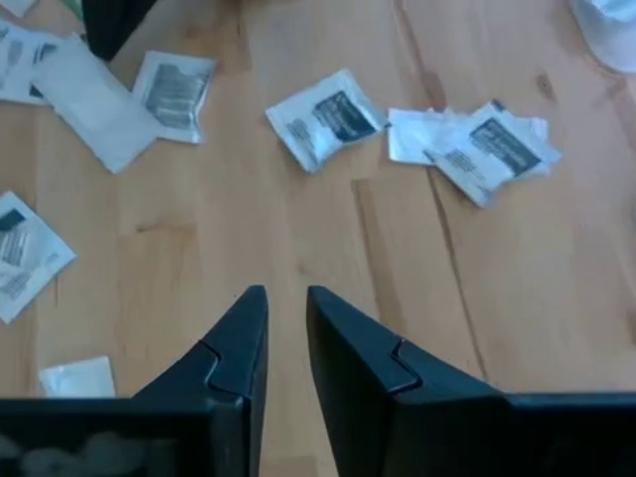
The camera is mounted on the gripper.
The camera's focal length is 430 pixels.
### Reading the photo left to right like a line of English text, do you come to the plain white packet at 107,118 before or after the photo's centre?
before

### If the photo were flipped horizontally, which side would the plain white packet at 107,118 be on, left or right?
right

